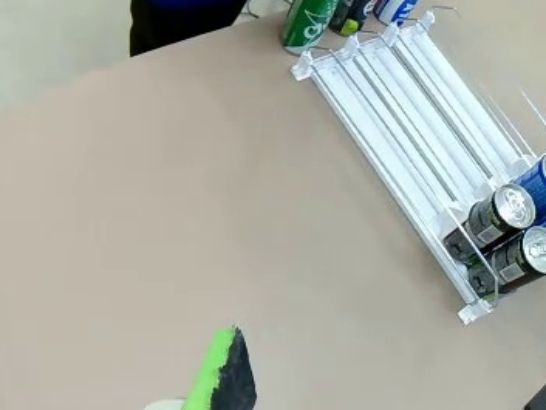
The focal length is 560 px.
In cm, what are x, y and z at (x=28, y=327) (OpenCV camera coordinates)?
(-23.9, 11.8, 50.2)

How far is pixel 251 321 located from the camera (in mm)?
560

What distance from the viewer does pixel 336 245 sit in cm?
61.5

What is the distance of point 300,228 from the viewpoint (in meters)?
0.612

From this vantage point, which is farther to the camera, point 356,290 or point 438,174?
point 438,174

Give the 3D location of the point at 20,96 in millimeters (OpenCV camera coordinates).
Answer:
(-754, -306, 1532)

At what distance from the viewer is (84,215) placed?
557 millimetres

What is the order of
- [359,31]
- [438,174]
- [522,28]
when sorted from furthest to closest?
1. [522,28]
2. [359,31]
3. [438,174]

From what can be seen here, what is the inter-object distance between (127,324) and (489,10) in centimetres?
74.1

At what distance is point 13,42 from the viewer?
1592 mm

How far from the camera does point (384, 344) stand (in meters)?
0.584

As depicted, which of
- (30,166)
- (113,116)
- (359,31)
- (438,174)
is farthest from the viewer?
(359,31)

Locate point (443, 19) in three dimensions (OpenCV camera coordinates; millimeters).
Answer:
(258, -288, 807)

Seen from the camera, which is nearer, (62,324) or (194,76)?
(62,324)

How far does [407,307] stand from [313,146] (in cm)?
21.6

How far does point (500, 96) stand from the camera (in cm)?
77.3

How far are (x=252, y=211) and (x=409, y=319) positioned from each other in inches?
8.25

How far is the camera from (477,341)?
61.1cm

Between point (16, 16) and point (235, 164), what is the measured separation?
1.405 meters

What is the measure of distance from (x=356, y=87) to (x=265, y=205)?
20.8cm

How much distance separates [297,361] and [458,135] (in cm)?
37.3

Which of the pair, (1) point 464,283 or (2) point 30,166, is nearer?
(2) point 30,166

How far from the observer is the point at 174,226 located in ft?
1.894
